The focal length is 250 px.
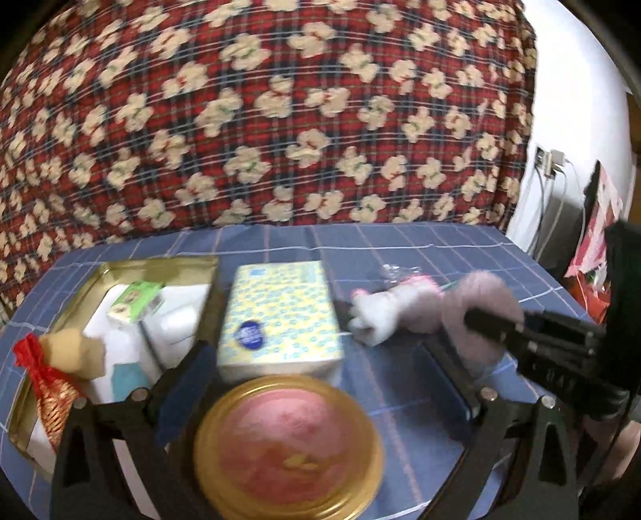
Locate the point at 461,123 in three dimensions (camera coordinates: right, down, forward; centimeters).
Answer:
(32.7, -33.4, 39.2)

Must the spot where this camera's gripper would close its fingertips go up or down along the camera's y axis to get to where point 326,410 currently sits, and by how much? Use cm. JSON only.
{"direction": "down", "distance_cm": 4.7}

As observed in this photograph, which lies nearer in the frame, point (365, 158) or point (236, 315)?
point (236, 315)

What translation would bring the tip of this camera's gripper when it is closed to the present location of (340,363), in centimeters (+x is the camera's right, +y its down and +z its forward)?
(2.0, 3.0, 3.7)

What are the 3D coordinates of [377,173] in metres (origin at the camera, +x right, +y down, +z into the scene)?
(0.130, -0.202, 0.454)

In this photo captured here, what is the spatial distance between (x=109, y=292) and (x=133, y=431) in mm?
326

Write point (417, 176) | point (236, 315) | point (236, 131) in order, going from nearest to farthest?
1. point (236, 315)
2. point (236, 131)
3. point (417, 176)

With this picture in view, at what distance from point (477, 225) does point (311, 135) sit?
1.637ft

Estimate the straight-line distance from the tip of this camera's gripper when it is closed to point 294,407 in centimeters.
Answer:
4.7

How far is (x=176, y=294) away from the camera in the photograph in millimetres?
278

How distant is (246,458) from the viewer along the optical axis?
0.101 metres

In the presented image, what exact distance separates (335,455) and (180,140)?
17.71 inches

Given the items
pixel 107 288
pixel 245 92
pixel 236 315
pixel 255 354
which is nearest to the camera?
pixel 255 354

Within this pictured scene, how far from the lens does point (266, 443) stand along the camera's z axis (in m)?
0.110

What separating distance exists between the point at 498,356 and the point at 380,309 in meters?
0.118

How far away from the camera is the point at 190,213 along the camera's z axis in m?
0.413

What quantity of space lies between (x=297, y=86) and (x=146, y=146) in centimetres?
27.5

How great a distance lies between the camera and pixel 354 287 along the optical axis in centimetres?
31.7

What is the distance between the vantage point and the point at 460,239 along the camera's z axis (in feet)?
1.546

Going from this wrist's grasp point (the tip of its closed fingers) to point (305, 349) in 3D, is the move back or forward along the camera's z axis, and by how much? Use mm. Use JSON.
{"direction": "forward", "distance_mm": 38}

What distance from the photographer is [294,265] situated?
0.256 metres

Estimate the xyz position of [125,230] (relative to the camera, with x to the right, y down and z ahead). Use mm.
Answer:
(-394, -90, 395)

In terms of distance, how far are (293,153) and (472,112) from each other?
41.7cm

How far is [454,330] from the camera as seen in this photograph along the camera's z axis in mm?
165

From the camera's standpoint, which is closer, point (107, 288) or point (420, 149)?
point (107, 288)

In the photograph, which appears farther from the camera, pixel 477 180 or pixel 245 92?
pixel 477 180

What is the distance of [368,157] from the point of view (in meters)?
0.430
